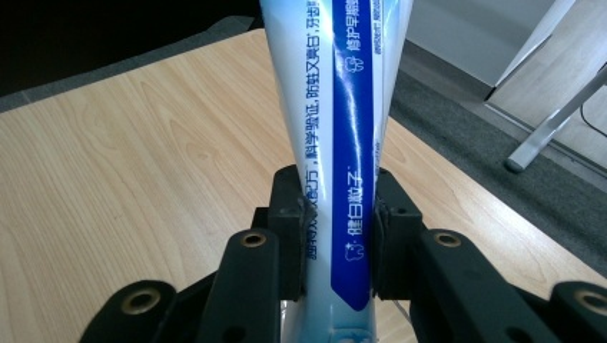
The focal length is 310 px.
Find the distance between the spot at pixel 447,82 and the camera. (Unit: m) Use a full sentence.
The spot at pixel 447,82 lies at roughly 1.468 m from the camera.
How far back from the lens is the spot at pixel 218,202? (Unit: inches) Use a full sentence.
Along the camera's viewing axis, the spot at pixel 218,202 is 10.8 in out.
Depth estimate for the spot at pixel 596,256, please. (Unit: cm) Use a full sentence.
The distance from the camera to the spot at pixel 596,256 is 99.0 cm.
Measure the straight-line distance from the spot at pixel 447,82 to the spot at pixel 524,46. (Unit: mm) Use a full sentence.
The Euclidean distance from the spot at pixel 447,82 to the spot at pixel 524,46 measures 316 mm.
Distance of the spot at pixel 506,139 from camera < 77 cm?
No
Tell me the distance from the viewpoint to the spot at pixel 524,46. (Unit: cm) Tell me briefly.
The spot at pixel 524,46 sits 125.5 cm from the camera.
